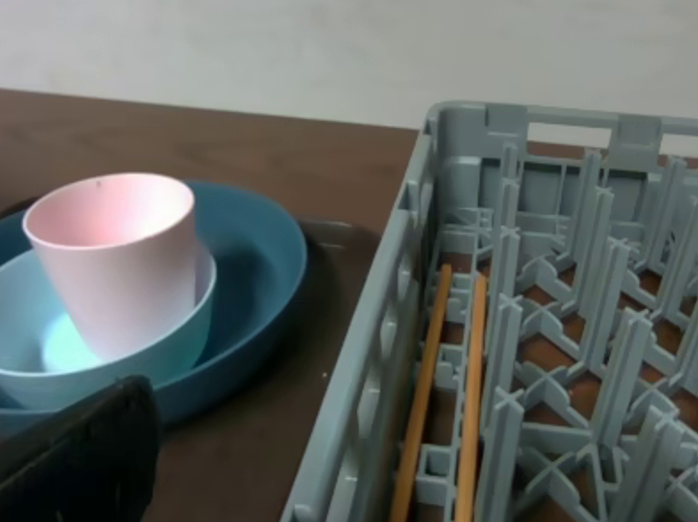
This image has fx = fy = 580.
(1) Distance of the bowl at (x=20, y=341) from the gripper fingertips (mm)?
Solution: 289 millimeters
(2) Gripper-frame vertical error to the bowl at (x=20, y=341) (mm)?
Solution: down by 108 millimeters
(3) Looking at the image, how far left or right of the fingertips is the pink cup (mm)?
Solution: left by 174 millimeters
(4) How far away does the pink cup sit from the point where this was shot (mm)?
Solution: 309 millimeters
